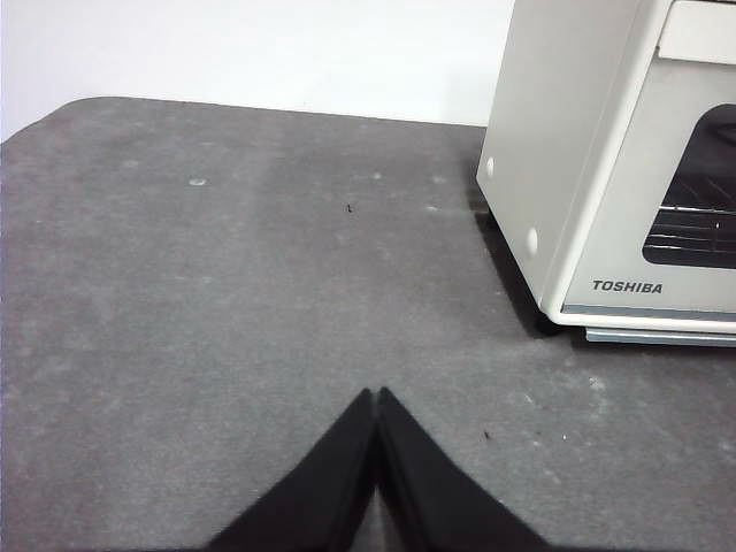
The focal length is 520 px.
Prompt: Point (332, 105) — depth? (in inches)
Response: 27.2 inches

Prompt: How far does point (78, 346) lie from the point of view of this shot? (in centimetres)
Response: 29.6 centimetres

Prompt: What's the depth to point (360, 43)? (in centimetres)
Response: 65.0 centimetres

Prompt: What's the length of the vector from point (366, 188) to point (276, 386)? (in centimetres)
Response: 27.7 centimetres

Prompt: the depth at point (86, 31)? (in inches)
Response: 24.8 inches

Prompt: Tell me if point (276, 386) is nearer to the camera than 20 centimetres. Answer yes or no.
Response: no

